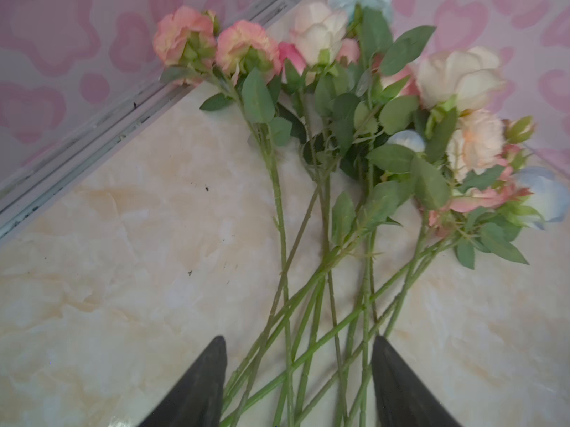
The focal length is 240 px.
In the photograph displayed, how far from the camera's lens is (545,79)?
1.101ft

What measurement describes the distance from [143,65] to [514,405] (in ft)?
1.899

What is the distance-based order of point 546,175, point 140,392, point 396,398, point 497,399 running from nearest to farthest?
point 396,398 < point 140,392 < point 497,399 < point 546,175

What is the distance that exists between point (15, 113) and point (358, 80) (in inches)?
14.40

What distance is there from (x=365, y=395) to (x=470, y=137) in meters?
0.254

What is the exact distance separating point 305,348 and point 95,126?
353 millimetres

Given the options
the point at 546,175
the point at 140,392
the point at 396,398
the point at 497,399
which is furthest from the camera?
the point at 546,175

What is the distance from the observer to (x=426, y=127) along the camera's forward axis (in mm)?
250

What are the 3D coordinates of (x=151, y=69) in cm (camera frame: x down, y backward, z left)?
(-18.7, -34.0, 18.3)

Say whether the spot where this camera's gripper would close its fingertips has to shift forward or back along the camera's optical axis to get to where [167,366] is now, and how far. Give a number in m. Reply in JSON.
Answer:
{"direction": "forward", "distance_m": 0.114}

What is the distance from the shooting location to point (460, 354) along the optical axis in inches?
9.86

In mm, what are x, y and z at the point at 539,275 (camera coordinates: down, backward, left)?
(77, -301, -340)

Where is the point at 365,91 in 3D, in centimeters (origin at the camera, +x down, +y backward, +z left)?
(-13.8, -28.5, -9.8)

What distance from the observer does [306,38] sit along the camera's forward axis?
0.896ft

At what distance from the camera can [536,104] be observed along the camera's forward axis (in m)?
0.360

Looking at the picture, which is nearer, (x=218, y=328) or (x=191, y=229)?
(x=218, y=328)

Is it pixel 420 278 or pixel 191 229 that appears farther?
pixel 420 278

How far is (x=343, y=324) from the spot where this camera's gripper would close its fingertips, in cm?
14.5

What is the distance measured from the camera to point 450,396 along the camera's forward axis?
0.771 feet

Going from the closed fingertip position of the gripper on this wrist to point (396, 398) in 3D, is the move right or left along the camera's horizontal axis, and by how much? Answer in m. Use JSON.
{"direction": "right", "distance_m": 0.029}

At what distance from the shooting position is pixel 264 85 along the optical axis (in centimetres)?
25.3

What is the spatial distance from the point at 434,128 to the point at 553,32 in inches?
9.82

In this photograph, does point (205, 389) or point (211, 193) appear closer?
point (205, 389)

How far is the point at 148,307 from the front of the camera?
0.721 ft

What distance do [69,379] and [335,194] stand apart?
286 mm

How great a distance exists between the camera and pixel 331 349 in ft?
0.756

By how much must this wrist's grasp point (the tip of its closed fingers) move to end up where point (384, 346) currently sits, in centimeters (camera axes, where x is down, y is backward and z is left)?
(-0.7, 1.3, -3.1)
